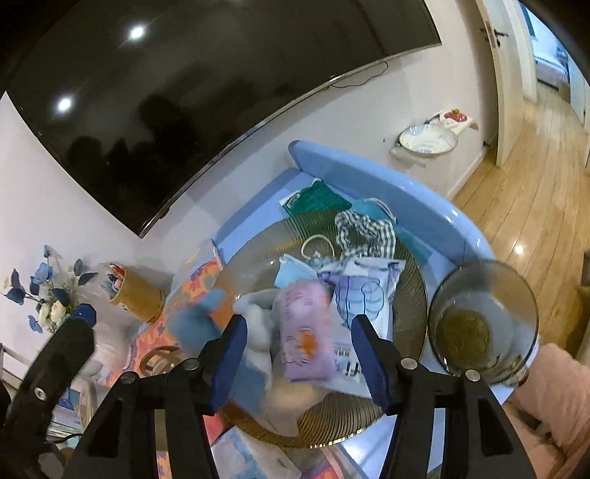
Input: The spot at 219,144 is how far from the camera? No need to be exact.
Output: 32 cm
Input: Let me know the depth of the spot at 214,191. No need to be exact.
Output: 46 cm
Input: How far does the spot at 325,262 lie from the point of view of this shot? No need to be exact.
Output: 30 cm
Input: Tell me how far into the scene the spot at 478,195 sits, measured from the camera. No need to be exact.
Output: 100 cm
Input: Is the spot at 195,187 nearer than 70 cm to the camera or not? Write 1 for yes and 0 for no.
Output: 1
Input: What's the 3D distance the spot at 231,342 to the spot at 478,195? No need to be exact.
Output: 149 cm
